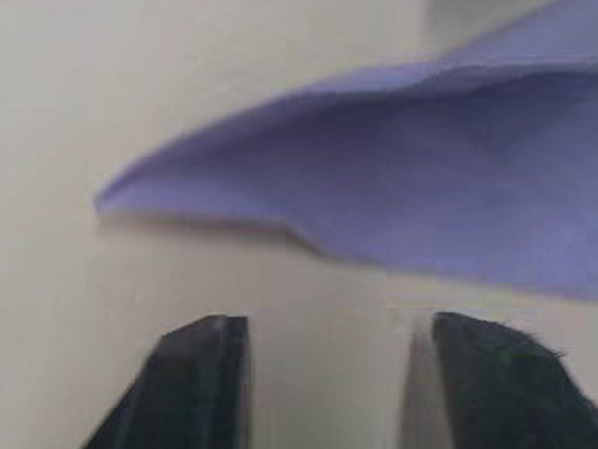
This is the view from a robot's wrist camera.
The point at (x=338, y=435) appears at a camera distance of 9.8 centimeters.
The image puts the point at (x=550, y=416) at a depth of 6.5 centimeters.
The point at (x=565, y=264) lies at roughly 11.3 centimeters from the camera.
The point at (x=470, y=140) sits 12.4 centimeters from the camera.
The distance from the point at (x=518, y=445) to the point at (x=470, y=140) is 7.1 centimeters.
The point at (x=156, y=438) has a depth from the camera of 6.3 centimeters.
